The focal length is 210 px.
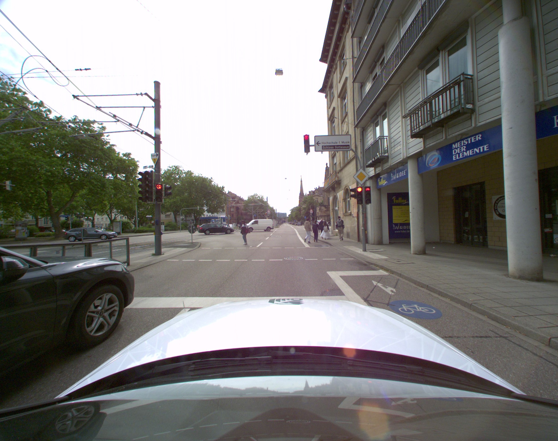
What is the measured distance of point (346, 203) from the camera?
16696 mm

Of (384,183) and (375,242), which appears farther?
(375,242)

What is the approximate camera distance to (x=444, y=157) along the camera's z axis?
22.9 ft

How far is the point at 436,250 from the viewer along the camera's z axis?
29.6ft

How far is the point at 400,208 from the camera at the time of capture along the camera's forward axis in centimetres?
1223

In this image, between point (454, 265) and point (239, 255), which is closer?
point (454, 265)

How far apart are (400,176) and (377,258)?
430 cm

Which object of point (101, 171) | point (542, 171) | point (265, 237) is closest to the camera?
point (542, 171)

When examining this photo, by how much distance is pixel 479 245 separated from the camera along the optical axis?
32.3 ft

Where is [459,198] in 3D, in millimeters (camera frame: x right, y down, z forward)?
(9394, -1065, 11092)

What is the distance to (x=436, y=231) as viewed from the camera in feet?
39.7

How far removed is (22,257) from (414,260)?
8.63 m

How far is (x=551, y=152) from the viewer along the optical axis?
273 inches

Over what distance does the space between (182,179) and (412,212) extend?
74.9 m

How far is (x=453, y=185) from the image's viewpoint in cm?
1103

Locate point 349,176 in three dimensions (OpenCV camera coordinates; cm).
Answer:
(482, -302, 1510)

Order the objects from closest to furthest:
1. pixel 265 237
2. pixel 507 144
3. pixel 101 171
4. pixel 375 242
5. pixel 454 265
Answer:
pixel 507 144 < pixel 454 265 < pixel 375 242 < pixel 265 237 < pixel 101 171

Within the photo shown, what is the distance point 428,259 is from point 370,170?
6513mm

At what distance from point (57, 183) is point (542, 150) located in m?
48.1

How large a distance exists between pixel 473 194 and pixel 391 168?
560 centimetres

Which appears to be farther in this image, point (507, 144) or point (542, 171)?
point (542, 171)

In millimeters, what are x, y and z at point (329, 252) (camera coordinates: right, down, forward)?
(2197, 1543, 9938)

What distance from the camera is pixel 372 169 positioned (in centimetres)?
1185
